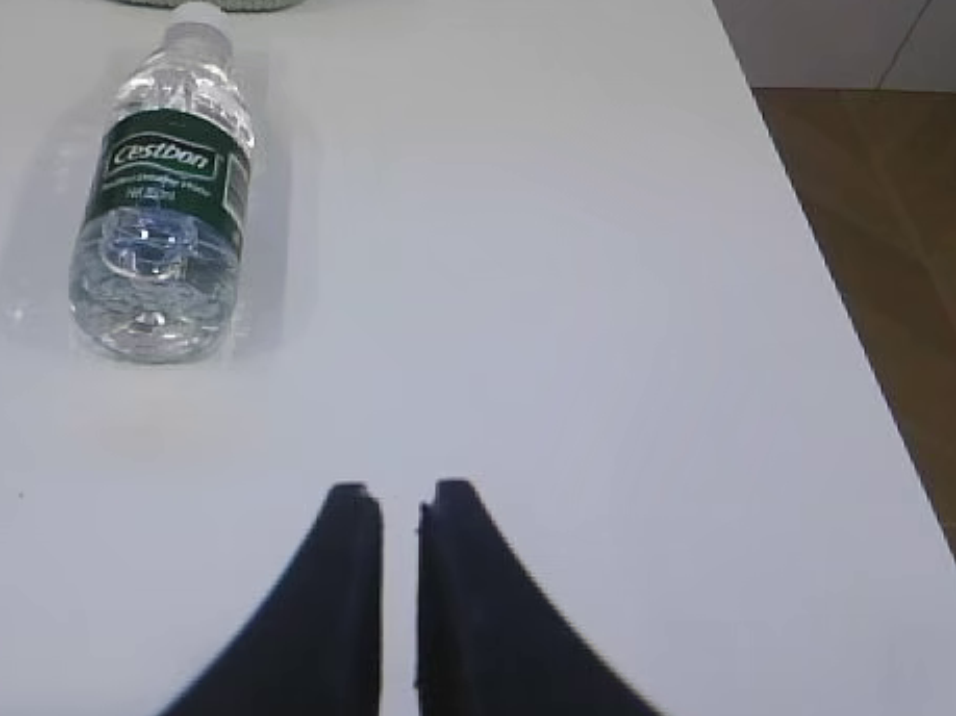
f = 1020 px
What lateral correction lines the TCP up with the bottle (metres)? No need to be exact.
With respect to the gripper tips, the lateral displacement of the bottle is 0.08m left.
If I'm looking through this camera, how far away is the bottle (metres)? No need to be exact.
Along the camera's viewing axis, the bottle is 0.37m out.
